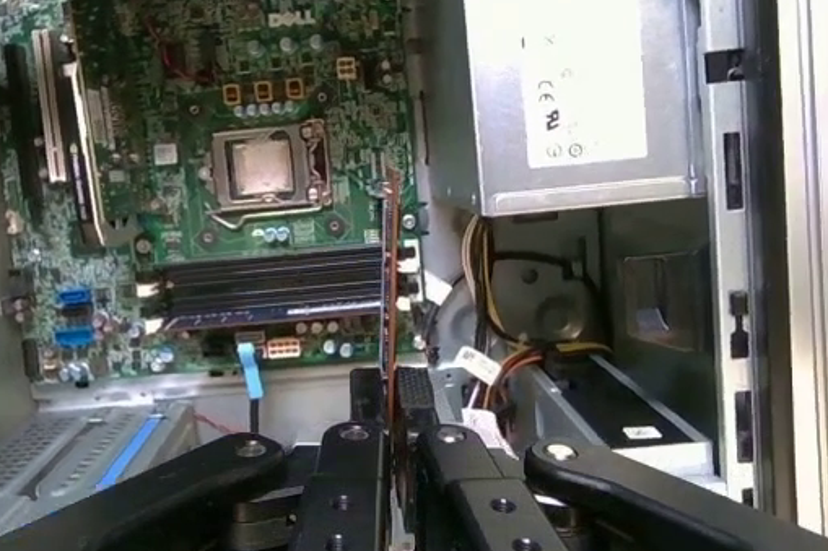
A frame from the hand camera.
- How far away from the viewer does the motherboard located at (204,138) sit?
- Maybe 37.6 cm.
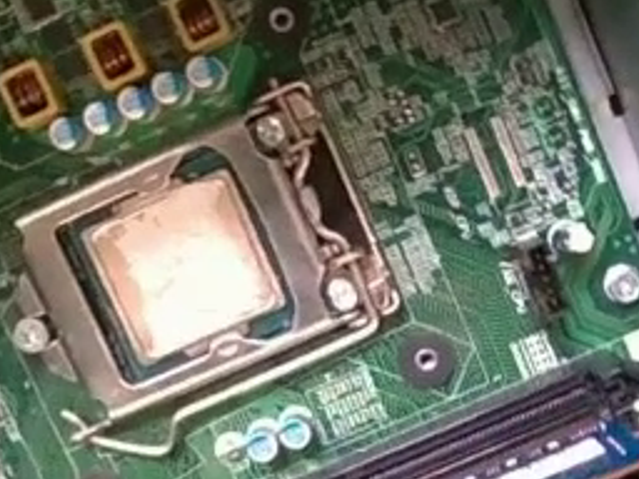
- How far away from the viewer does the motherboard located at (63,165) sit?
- Maybe 20.0 cm.
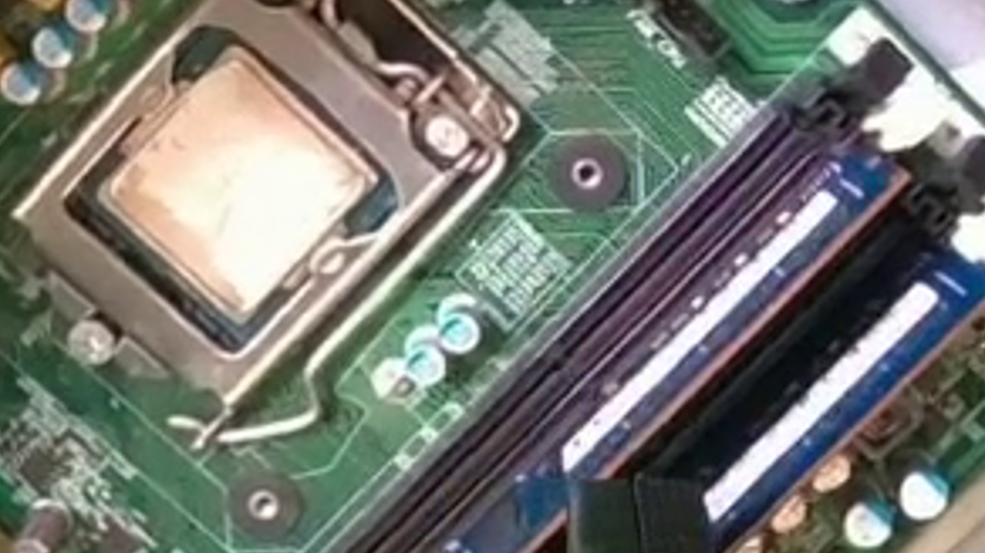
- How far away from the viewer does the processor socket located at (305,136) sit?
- Maybe 20.1 cm.
